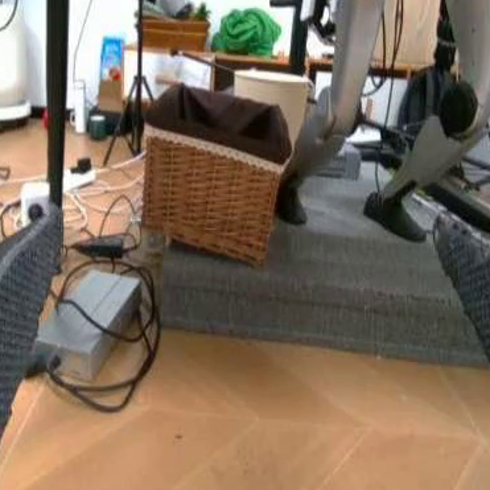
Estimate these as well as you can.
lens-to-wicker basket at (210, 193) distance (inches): 37.1
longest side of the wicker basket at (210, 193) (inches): 11.3
